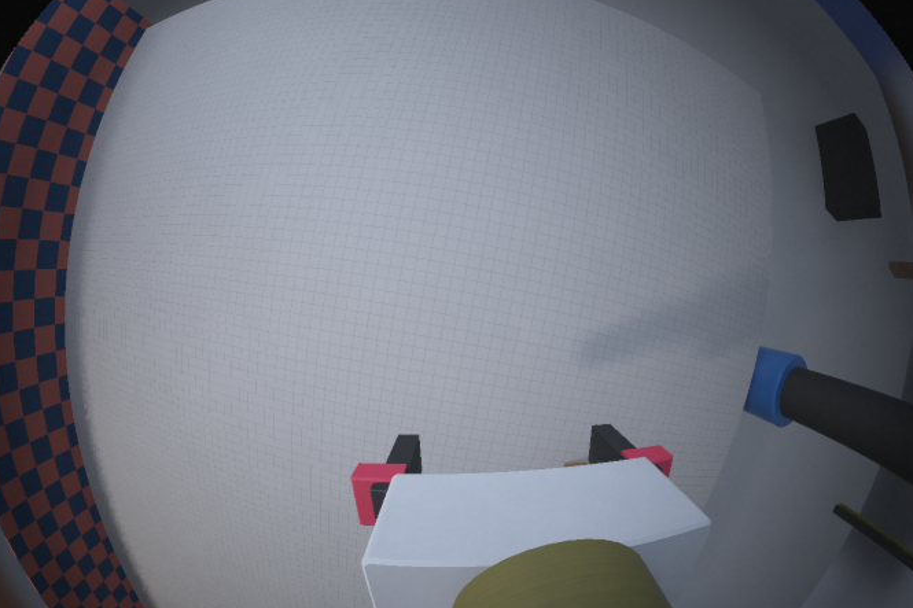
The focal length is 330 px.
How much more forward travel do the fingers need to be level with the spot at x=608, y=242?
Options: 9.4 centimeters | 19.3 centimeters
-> 9.4 centimeters
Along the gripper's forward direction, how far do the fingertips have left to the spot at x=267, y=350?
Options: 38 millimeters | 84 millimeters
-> 84 millimeters
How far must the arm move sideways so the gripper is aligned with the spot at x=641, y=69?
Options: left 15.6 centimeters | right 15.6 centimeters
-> right 15.6 centimeters
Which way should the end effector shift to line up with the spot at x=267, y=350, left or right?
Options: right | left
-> left
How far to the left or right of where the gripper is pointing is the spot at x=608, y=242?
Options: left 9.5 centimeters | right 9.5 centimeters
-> right 9.5 centimeters
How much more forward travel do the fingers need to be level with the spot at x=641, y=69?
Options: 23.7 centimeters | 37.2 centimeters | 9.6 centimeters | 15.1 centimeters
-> 9.6 centimeters
